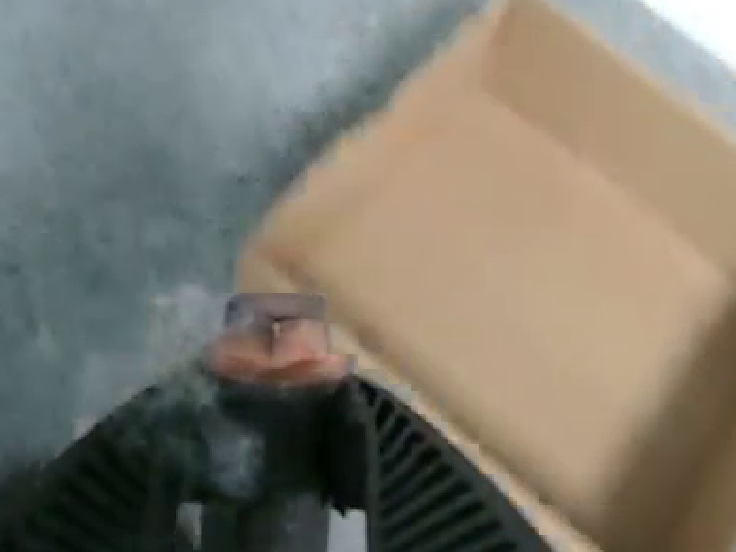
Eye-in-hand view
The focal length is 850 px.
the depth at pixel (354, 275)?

12.1 in

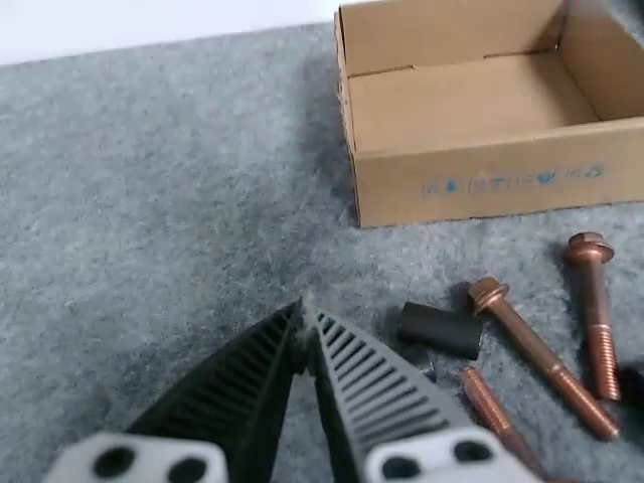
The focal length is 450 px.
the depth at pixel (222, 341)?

8.3 in

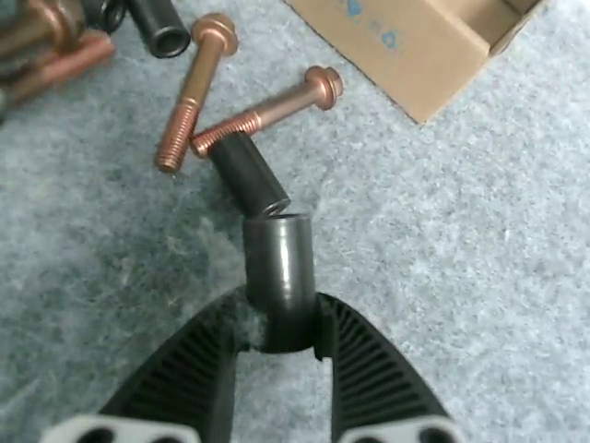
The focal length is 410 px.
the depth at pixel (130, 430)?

2.7 in

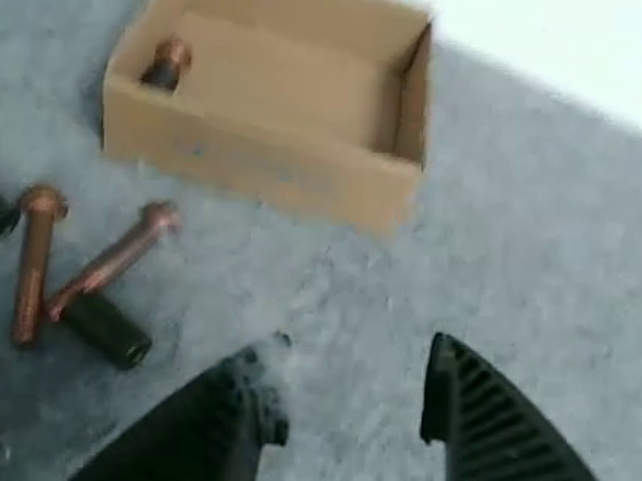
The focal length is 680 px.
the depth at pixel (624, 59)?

18.3 in

